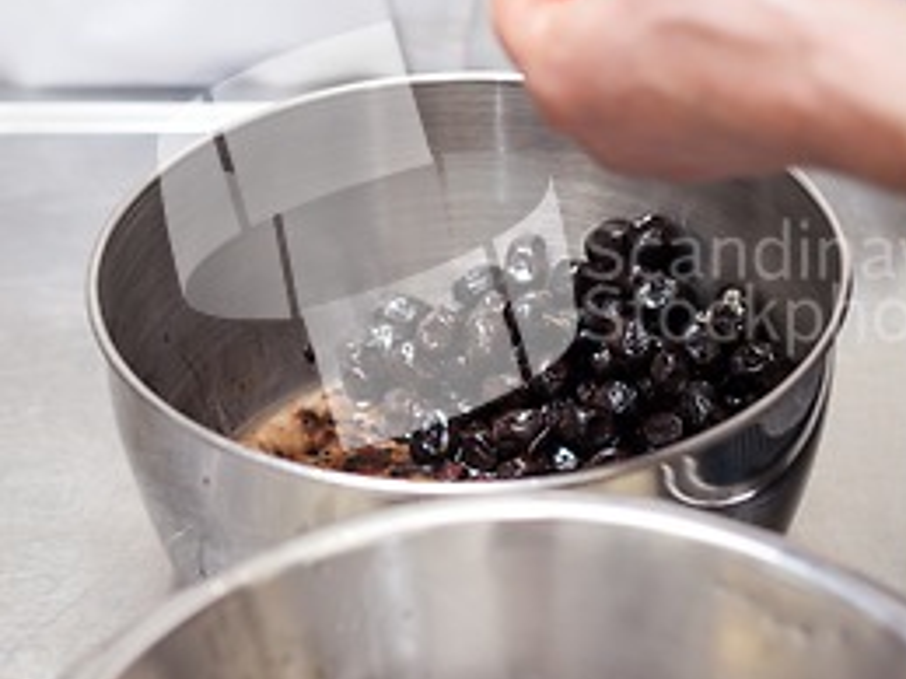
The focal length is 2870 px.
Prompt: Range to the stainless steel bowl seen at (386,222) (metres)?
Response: 1.001 m

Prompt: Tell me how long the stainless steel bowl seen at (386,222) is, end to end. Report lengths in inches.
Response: 10.0 in

